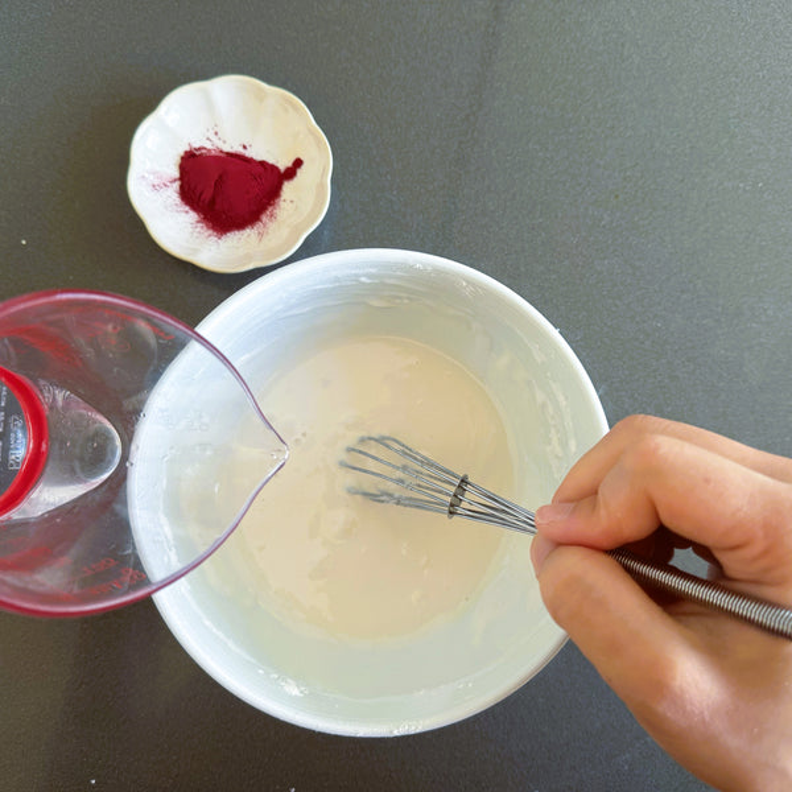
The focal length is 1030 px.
Input: Can you tell whether the scalloped white dish located at column 232, row 141 is broader than 10cm? Write 1 for yes and 0 for no.
Output: 0
Input: Not the length, the width: how wide is the white mixing bowl located at column 539, row 467? [cm] Leave out the unit.
Output: 18.1
Input: Wider than 8cm? I mean the red powder located at column 230, row 186. Write 1 for yes and 0 for no.
Output: 0
Input: So how far away from us is the red powder located at column 230, row 186 in this picture? [cm] Leave out the unit.
Output: 42.1
